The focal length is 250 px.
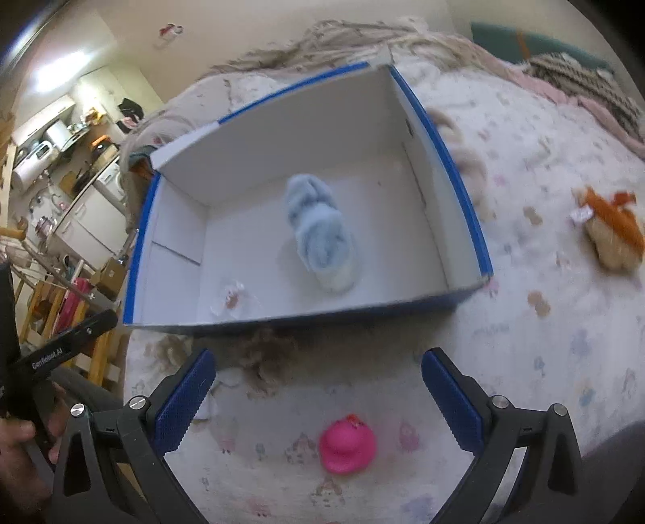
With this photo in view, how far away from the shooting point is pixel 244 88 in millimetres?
772

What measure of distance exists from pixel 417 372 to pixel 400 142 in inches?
10.62

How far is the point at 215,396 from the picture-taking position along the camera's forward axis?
0.795 ft

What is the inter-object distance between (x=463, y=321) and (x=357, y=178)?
206 mm

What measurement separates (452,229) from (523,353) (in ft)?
0.415

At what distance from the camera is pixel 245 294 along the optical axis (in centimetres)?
29.7

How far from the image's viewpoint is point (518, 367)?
0.493ft

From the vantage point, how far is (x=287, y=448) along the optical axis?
18.7 cm

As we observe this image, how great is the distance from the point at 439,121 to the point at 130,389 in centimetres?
64.0

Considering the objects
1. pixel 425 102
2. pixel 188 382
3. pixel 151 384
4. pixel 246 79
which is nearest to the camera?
pixel 188 382

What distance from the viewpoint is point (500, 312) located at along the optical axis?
181 mm

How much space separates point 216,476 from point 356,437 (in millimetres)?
168

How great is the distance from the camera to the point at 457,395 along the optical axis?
72 millimetres

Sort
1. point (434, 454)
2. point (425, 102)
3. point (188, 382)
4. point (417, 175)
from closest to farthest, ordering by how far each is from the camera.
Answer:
point (188, 382)
point (434, 454)
point (417, 175)
point (425, 102)

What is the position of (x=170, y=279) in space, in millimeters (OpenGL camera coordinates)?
(-200, 0, -289)

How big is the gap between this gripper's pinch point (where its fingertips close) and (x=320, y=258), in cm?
9.8

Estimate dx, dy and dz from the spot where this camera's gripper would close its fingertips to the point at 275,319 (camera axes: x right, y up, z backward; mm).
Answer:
(-28, 12, -19)

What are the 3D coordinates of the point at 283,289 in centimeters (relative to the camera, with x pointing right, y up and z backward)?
(-4.3, -1.1, -28.1)

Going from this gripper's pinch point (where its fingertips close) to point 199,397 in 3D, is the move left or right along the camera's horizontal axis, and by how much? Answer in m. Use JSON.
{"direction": "left", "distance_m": 0.053}

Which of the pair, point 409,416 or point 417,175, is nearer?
point 409,416

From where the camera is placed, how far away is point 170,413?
6.4 centimetres

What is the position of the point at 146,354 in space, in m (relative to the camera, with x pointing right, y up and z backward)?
(-0.284, -0.122, -0.320)

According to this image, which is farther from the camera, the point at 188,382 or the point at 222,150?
the point at 222,150

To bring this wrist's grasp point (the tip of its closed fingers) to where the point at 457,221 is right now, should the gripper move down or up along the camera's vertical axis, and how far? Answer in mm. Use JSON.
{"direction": "up", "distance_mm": 75}

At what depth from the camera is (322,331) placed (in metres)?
0.246

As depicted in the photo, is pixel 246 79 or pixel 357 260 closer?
pixel 357 260

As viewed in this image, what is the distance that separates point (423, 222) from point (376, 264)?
0.227 ft
